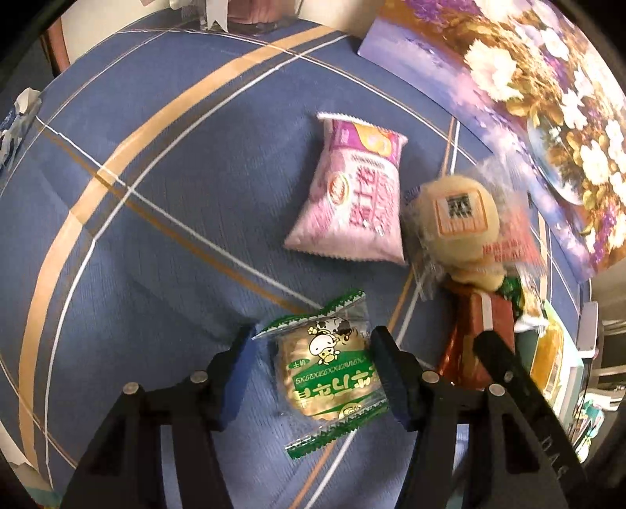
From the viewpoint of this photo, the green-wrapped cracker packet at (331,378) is 10.1 centimeters away.
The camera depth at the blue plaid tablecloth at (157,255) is 11.6 centimeters.
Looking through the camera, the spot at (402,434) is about 12.3 centimeters away.
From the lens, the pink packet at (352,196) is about 11.5 centimeters away.
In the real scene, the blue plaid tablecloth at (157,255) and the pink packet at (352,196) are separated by 11.2 centimeters, point to point.
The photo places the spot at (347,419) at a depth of 9.9 centimeters.
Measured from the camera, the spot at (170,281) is 11.5 centimeters away.
